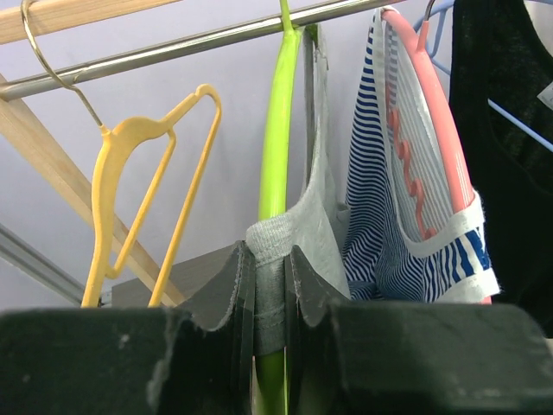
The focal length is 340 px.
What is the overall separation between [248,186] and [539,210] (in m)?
0.477

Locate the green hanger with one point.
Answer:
(278, 130)

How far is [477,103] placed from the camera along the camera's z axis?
350mm

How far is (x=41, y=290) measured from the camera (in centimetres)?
63.6

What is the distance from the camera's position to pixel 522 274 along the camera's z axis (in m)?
0.382

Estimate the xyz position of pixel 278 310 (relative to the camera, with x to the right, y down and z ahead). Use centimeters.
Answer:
(0.0, 3.4, 11.5)

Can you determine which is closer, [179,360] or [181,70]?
[179,360]

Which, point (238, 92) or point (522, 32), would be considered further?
point (238, 92)

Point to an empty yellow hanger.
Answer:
(130, 173)

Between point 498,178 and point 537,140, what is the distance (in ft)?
0.194

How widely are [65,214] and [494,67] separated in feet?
2.185

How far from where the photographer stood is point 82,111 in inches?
18.71

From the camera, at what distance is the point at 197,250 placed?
777 millimetres

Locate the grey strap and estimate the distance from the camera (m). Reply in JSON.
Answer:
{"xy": [298, 229], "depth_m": 0.142}

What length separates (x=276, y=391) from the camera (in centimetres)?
10.6

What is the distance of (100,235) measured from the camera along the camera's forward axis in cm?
22.9

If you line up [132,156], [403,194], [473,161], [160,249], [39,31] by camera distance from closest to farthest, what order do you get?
[39,31] → [403,194] → [473,161] → [132,156] → [160,249]

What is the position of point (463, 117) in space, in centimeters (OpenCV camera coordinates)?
(20.8, -10.3, 37.6)

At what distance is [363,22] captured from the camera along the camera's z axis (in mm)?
503

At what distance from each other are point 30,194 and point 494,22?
2.179ft
